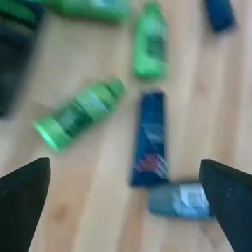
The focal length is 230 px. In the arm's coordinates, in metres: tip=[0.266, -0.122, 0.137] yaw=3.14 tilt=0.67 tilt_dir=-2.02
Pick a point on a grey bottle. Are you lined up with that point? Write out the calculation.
Grey bottle: at (180, 200)
Where the gripper would land if lowered straight down: (68, 178)
Gap right in the picture ≈ 0.112 m
Gap up in the picture ≈ -0.024 m
Picture right, in the arm's axes = (cos(yaw), sin(yaw)) = (cos(3.14), sin(3.14)) = (-1.000, 0.002)
Picture up, in the arm's axes = (-sin(yaw), cos(yaw)) = (-0.002, -1.000)
Move = gap right · picture right + gap up · picture up = 0.112 · (-1.000, 0.002) + (-0.024) · (-0.002, -1.000) = (-0.112, 0.024) m
Goal = tip + move = (0.266, -0.122) + (-0.112, 0.024) = (0.154, -0.098) m
Length of the move = √((-0.112)² + 0.024²) = 0.115 m
Lined up (within 0.02 m)? 0.115 ≥ 0.02, so no
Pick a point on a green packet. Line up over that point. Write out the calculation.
Green packet: at (79, 115)
Where the gripper would land if lowered straight down: (68, 178)
Gap right in the picture ≈ -0.001 m
Gap up in the picture ≈ 0.060 m
Picture right, in the arm's axes = (cos(yaw), sin(yaw)) = (cos(3.14), sin(3.14)) = (-1.000, 0.002)
Picture up, in the arm's axes = (-sin(yaw), cos(yaw)) = (-0.002, -1.000)
Move = gap right · picture right + gap up · picture up = -0.001 · (-1.000, 0.002) + 0.060 · (-0.002, -1.000) = (0.001, -0.060) m
Goal = tip + move = (0.266, -0.122) + (0.001, -0.060) = (0.267, -0.182) m
Length of the move = √(0.001² + (-0.060)²) = 0.060 m
Lined up to begin with (within 0.02 m)? 0.060 ≥ 0.02, so no
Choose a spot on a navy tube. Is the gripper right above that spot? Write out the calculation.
Navy tube: at (149, 141)
Where the gripper would land if lowered straight down: (68, 178)
Gap right in the picture ≈ 0.081 m
Gap up in the picture ≈ 0.040 m
Picture right, in the arm's axes = (cos(yaw), sin(yaw)) = (cos(3.14), sin(3.14)) = (-1.000, 0.002)
Picture up, in the arm's axes = (-sin(yaw), cos(yaw)) = (-0.002, -1.000)
Move = gap right · picture right + gap up · picture up = 0.081 · (-1.000, 0.002) + 0.040 · (-0.002, -1.000) = (-0.081, -0.040) m
Goal = tip + move = (0.266, -0.122) + (-0.081, -0.040) = (0.185, -0.162) m
Length of the move = √((-0.081)² + (-0.040)²) = 0.090 m
Lined up (within 0.02 m)? 0.090 ≥ 0.02, so no
